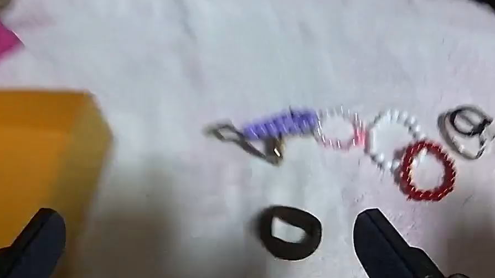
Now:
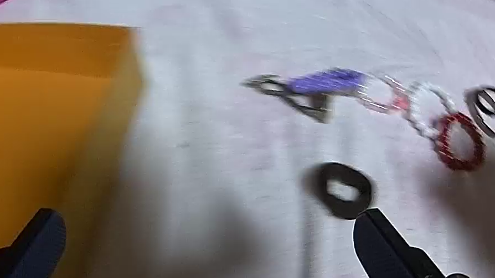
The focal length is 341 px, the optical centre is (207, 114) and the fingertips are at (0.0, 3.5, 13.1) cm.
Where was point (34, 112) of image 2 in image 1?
[20, 165]
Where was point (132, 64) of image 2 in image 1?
[98, 122]
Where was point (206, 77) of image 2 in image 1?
[170, 128]
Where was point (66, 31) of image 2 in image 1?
[42, 96]
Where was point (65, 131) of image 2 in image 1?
[45, 183]
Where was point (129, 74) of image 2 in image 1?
[95, 131]
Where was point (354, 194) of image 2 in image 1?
[301, 236]
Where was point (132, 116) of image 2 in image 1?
[101, 169]
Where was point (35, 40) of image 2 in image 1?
[18, 102]
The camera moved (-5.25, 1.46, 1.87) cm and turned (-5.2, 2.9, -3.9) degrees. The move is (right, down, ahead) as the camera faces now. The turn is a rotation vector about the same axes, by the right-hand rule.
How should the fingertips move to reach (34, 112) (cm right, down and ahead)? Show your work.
Match in image 1: (20, 165)
Lens distortion: too large to triangulate
Estimated depth ≈ 27.3 cm
Right of the camera ≈ -15.2 cm
Down from the camera ≈ -0.2 cm
From the fingertips = (right, down, depth) - fingertips = (-15.2, -0.2, 27.3) - (0.0, 3.5, 13.1) = (-15.2, -3.7, 14.2) cm
Would closing now pinch that exact spot? no
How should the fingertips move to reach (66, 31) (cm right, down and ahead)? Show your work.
Match in image 1: (42, 96)
Lens distortion: too large to triangulate
Estimated depth ≈ 25.7 cm
Right of the camera ≈ -11.6 cm
Down from the camera ≈ -6.8 cm
From the fingertips = (right, down, depth) - fingertips = (-11.6, -6.8, 25.7) - (0.0, 3.5, 13.1) = (-11.6, -10.3, 12.6) cm
Would closing now pinch that exact spot? no
